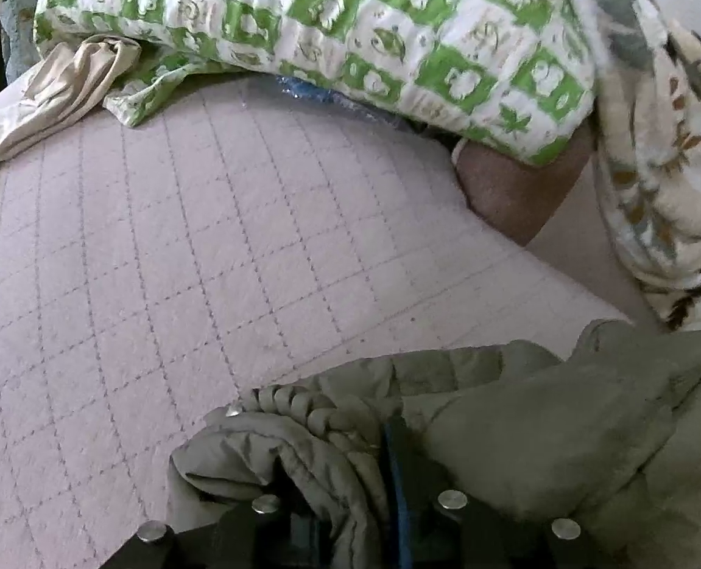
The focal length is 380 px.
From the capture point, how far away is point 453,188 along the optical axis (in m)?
0.349

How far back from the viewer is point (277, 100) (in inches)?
12.04

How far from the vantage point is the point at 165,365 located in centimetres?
17.3

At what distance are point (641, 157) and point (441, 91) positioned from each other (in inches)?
7.62

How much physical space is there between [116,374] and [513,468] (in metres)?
0.184

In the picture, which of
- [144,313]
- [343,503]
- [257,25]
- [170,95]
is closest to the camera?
[343,503]

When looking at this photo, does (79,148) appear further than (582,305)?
No

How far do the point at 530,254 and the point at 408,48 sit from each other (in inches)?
10.03

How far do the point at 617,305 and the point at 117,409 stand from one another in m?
0.509

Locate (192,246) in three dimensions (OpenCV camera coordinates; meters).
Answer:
(-0.096, -0.025, 0.214)

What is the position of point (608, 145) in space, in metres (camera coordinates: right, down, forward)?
(0.213, -0.126, 0.244)

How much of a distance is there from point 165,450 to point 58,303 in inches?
4.21

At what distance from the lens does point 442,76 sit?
20.8cm

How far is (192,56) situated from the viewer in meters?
0.250

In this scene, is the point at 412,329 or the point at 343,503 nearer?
the point at 343,503

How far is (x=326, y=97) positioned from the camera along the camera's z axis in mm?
321

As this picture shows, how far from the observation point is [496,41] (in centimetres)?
18.0

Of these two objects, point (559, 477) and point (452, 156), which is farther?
point (452, 156)

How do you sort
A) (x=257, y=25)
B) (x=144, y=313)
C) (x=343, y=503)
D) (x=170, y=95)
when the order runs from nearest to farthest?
(x=343, y=503) < (x=144, y=313) < (x=257, y=25) < (x=170, y=95)

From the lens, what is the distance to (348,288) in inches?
9.31

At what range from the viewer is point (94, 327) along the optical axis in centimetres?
16.8

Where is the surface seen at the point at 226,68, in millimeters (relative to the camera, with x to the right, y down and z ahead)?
(-108, -195, 279)

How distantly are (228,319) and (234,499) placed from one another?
0.118 metres
